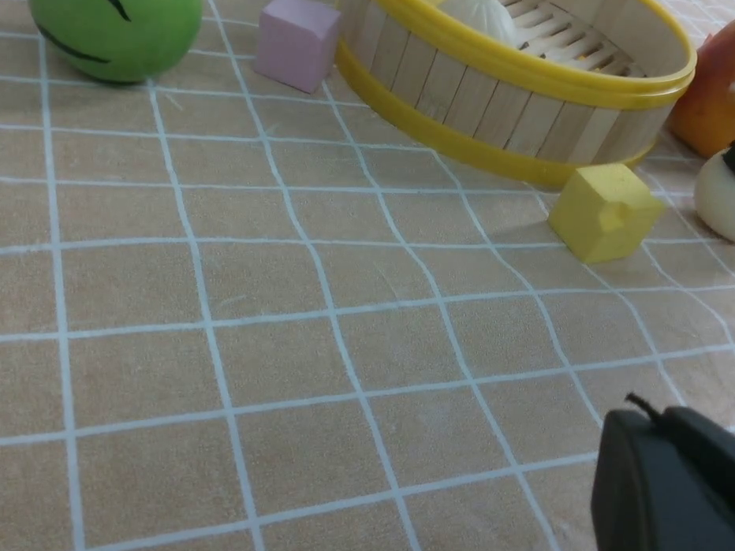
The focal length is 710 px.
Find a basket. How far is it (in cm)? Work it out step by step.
Location: (556, 106)
Endpoints: (352, 88), (685, 88)
Apparent size = 685 − 352 = 333 px
Real size ≈ 18.2 cm
Depth = focal length × real size ÷ apparent size = 710 × 18.2 ÷ 333 = 38.8 cm
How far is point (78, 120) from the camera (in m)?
0.314
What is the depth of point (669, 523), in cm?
8.6
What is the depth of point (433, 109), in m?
0.376
